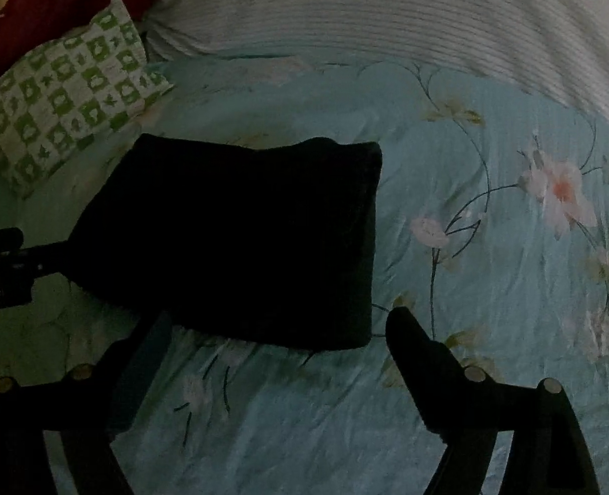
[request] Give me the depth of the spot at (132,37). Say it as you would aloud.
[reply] Thirty-eight centimetres
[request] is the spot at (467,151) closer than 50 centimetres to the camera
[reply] Yes
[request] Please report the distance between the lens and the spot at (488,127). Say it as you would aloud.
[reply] Twenty-eight centimetres
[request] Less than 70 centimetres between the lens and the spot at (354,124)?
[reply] Yes
